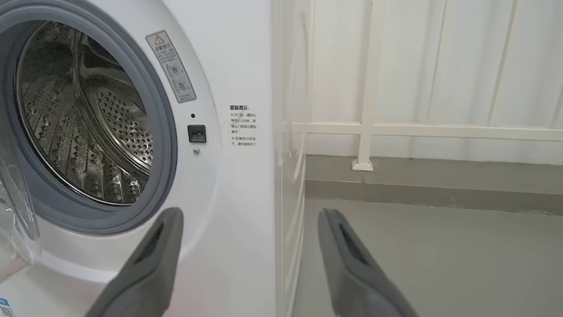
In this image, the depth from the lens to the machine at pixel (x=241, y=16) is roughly 35 cm.
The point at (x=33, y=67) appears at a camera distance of 58 cm.
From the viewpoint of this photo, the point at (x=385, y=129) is 134 cm away.
